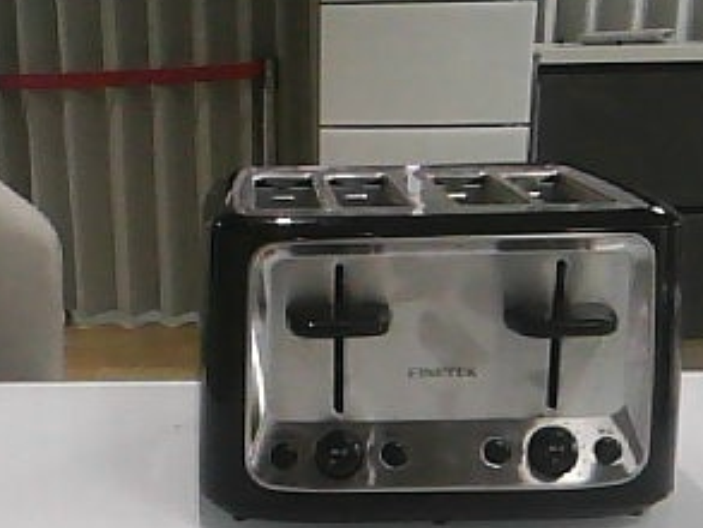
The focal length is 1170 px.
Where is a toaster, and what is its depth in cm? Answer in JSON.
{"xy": [442, 342], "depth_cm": 62.3}
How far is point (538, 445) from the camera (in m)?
0.639
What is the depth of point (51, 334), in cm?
171.7
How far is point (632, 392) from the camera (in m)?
0.636
